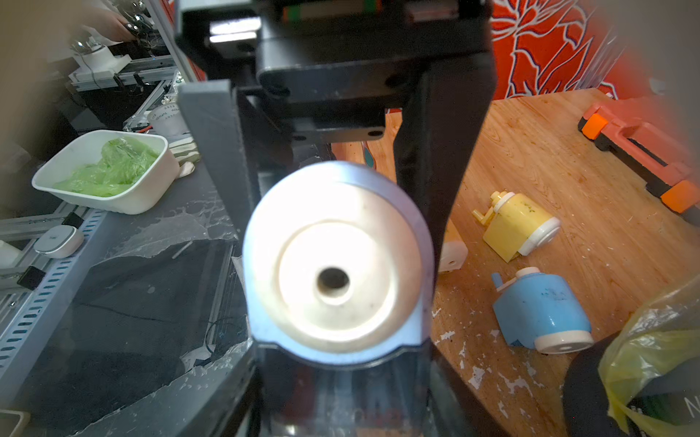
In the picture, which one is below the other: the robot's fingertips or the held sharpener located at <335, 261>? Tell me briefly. The robot's fingertips appear below the held sharpener located at <335, 261> in the picture.
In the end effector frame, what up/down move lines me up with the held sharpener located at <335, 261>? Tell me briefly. It's 5.1 cm up.
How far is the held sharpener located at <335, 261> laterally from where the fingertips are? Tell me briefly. 0.2 cm left to line up with the held sharpener located at <335, 261>.
